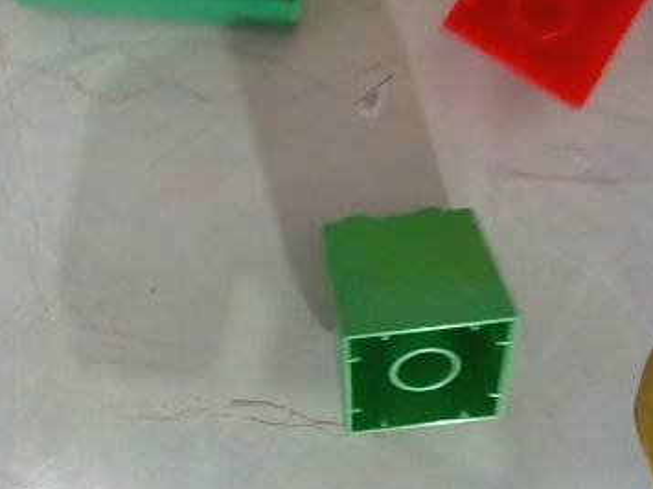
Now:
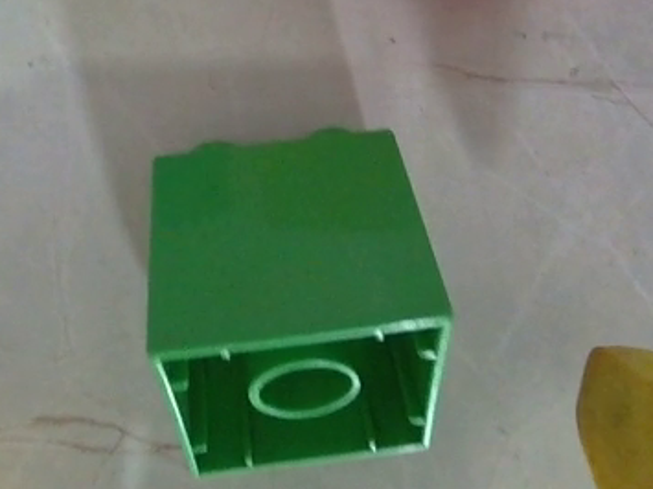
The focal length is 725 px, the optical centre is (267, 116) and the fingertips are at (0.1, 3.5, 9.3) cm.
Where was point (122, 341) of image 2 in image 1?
[290, 347]
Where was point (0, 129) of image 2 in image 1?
[212, 207]
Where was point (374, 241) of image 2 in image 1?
[467, 274]
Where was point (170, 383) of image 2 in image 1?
[349, 357]
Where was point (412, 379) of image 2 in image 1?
[490, 365]
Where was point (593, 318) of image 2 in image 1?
[610, 340]
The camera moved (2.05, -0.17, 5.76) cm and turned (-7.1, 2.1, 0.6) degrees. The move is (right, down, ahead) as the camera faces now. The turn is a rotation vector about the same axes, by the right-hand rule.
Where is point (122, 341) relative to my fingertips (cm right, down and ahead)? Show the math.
Match in image 1: (290, 347)
Lens distortion: small
With the camera's turn undone = (290, 347) rotated by (7.1, -2.1, -0.6) degrees = (265, 251)
Shift in x = 265 - 122 = 143 px
Pixels from centre = 265 - 267 = -2 px
Depth = (focal length * move right - pixels from centre * move ahead) / shift = (725 * 2.05 - (-2) * 5.76) / 143 = (1486.25 - (-11.52)) / 143 = 1497.77 / 143 = 10.5 cm
Right of the camera = (x - centre x) * depth / focal length = (122 - 267) * 10.5 / 725 = -2.1 cm
Down from the camera = (y - centre y) * depth / focal length = (341 - 116) * 10.5 / 725 = 3.3 cm
Offset = (right, down, depth) - fingertips = (-2.1, 3.3, 10.5) - (0.1, 3.5, 9.3) = (-2.2, -0.2, 1.2) cm
Would the fingertips close on that exact spot? maybe
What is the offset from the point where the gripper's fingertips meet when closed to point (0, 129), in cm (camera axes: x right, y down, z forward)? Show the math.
Match in image 1: (212, 207)
Lens distortion: small
With the camera's turn undone = (212, 207) rotated by (7.1, -2.1, -0.6) degrees = (186, 118)
Shift in x = 186 - 0 = 186 px
Pixels from centre = 186 - 267 = -81 px
Depth = (focal length * move right - pixels from centre * move ahead) / shift = (725 * 2.05 - (-81) * 5.76) / 186 = (1486.25 - (-466.56)) / 186 = 1952.81 / 186 = 10.5 cm
Right of the camera = (x - centre x) * depth / focal length = (0 - 267) * 10.5 / 725 = -3.9 cm
Down from the camera = (y - centre y) * depth / focal length = (129 - 116) * 10.5 / 725 = 0.2 cm
Offset = (right, down, depth) - fingertips = (-3.9, 0.2, 10.5) - (0.1, 3.5, 9.3) = (-4.0, -3.3, 1.2) cm
Would the fingertips close on that exact spot? no
